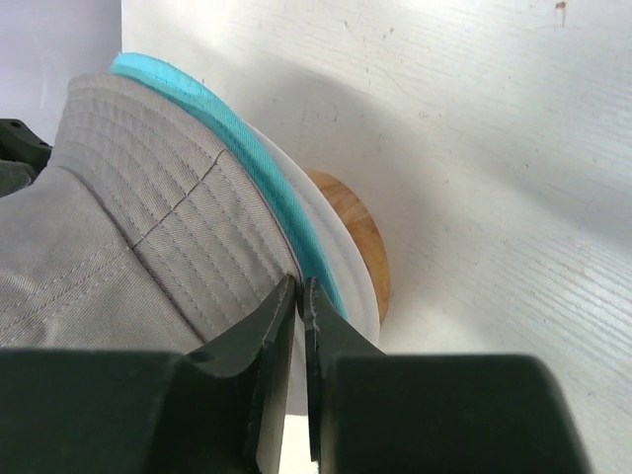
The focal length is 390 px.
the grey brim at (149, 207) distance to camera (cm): 16.1
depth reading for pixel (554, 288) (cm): 19.2
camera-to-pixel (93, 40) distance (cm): 52.7
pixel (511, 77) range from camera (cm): 18.6
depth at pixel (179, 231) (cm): 15.9
